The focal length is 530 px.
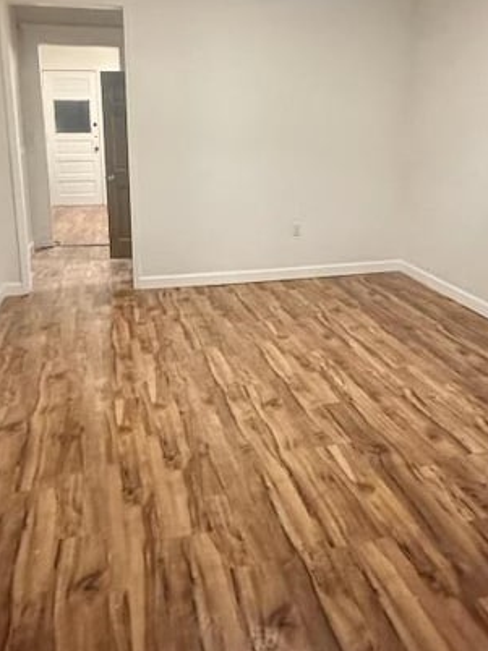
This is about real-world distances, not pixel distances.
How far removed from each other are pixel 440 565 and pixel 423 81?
374cm

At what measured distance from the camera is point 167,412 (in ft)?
8.67

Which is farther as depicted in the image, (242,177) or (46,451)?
(242,177)

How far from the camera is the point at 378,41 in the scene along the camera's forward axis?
163 inches

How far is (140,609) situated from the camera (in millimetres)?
1639

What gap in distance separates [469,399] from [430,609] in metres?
1.34

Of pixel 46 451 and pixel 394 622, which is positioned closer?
pixel 394 622

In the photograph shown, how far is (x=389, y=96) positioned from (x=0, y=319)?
3605 mm

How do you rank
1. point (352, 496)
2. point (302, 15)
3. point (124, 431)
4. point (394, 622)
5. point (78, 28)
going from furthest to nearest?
1. point (78, 28)
2. point (302, 15)
3. point (124, 431)
4. point (352, 496)
5. point (394, 622)

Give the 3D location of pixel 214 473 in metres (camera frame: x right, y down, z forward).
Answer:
(-0.12, 0.56, 2.22)

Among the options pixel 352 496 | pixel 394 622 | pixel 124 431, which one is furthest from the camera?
pixel 124 431

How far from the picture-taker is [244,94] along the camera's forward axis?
13.3ft

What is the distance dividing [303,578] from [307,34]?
3.86 m

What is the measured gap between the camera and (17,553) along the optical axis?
182 centimetres

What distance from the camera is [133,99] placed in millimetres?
3828

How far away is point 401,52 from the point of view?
4227 mm

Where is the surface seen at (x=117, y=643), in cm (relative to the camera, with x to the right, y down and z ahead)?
(-34, 82, 154)

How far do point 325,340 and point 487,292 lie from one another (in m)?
1.32

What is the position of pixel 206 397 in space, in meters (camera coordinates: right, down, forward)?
(-0.19, 0.33, 2.77)

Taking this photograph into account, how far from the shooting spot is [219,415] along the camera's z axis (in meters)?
2.62

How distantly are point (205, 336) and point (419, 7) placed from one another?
127 inches

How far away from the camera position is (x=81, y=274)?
4.85 metres

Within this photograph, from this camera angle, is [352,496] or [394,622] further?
[352,496]
